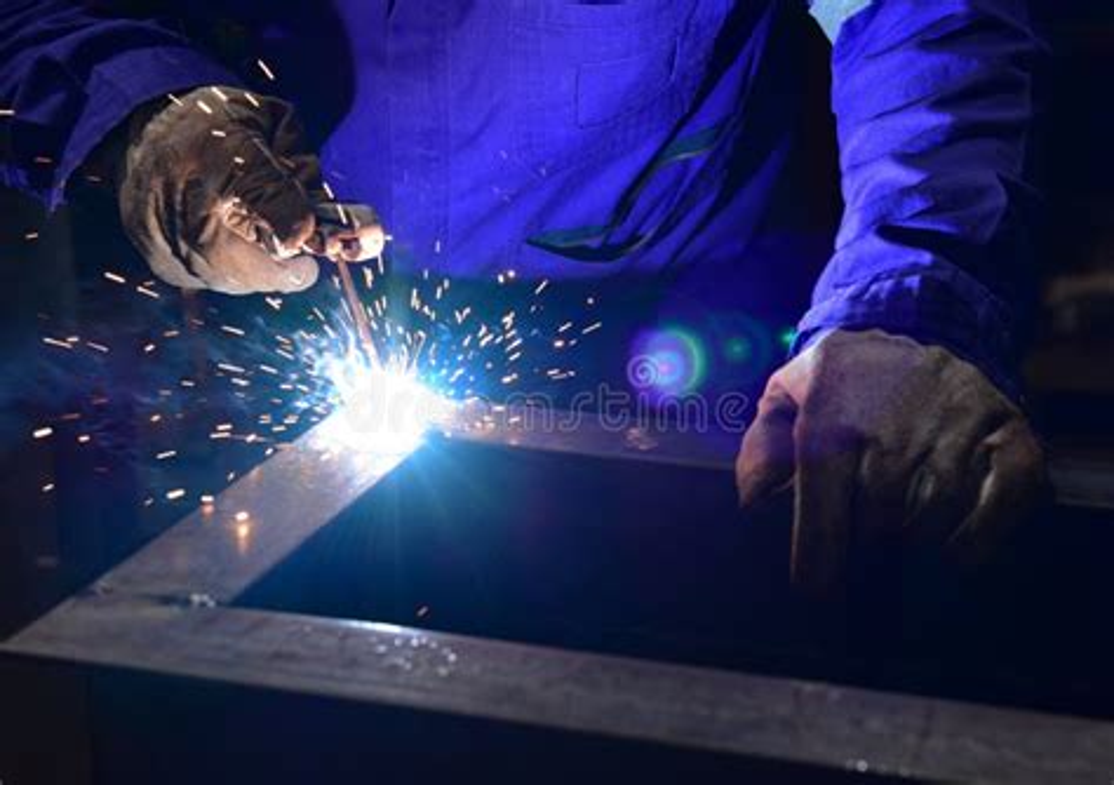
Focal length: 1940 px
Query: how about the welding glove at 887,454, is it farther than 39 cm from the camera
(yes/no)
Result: yes
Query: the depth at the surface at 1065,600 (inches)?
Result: 41.0 in
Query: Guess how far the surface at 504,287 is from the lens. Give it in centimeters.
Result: 138.9 cm
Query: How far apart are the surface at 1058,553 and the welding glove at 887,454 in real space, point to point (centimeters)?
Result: 13.5 cm
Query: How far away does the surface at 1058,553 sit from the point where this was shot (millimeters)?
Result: 1032 mm
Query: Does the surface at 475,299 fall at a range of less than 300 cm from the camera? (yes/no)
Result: yes
